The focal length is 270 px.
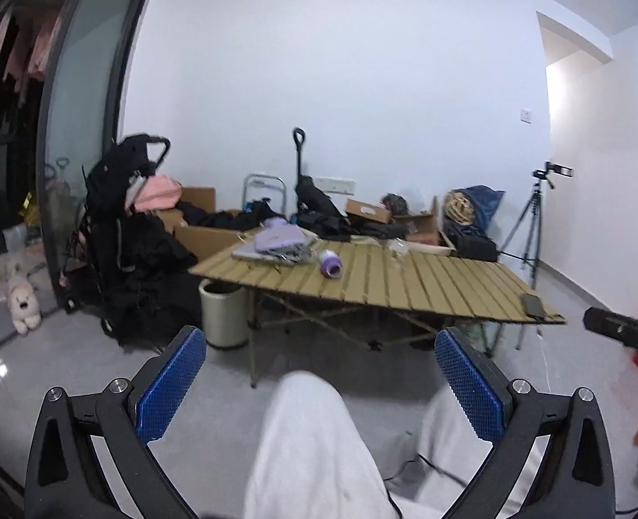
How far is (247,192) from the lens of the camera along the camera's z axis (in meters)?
1.728

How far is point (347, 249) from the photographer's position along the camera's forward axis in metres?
1.057

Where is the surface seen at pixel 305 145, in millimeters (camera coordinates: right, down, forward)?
(-81, -706, 1579)

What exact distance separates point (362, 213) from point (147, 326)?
109.3cm

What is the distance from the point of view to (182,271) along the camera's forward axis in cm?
108.2

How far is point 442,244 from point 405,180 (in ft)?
1.597

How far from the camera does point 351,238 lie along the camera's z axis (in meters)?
1.191

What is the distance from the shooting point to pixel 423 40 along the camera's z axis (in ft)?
4.045

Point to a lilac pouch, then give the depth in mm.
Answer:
(277, 242), 894 mm

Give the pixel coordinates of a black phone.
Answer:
[533,305]

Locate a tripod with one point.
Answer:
[529, 229]

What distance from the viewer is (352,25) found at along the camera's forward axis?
4.187 feet

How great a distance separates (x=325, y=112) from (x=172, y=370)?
1701 mm

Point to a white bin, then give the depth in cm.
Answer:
(222,317), 105.0 cm

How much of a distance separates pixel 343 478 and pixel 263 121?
1.798 meters

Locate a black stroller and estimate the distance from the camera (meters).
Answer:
(118, 233), 0.929 meters

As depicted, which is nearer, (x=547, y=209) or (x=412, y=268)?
(x=412, y=268)

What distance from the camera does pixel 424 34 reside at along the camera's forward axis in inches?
47.86

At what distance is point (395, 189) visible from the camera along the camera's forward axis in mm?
1556

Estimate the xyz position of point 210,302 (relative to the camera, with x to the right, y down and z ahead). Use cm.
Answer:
(-43.7, 17.6, 102.9)

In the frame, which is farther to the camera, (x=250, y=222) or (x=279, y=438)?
(x=250, y=222)

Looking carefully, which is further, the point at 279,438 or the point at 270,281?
the point at 270,281

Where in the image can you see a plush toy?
(23,304)
